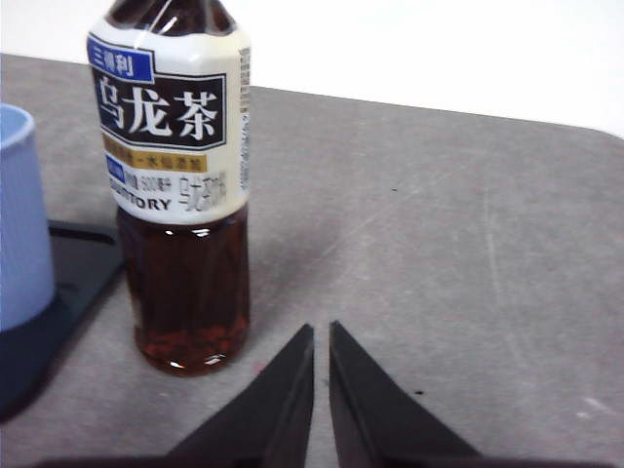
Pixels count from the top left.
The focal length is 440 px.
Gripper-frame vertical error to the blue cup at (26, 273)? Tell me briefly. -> Move the gripper 3.5cm down.
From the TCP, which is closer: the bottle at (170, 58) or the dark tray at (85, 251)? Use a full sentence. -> Given the bottle at (170, 58) and the dark tray at (85, 251), the closer one to the gripper is the bottle.
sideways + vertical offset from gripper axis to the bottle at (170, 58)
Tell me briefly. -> Shift 5.3cm to the left and 7.3cm up.
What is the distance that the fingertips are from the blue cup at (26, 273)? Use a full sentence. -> Right now, the blue cup at (26, 273) is 19.7cm from the gripper tips.
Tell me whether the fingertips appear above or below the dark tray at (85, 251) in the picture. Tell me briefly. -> In the picture, the fingertips are below the dark tray at (85, 251).
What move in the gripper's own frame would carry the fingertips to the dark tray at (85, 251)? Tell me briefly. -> Move the gripper 16.7cm to the left, 5.3cm down and 18.3cm forward.
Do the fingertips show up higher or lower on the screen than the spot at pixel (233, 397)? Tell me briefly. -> In the picture, the fingertips appear higher than the spot at pixel (233, 397).
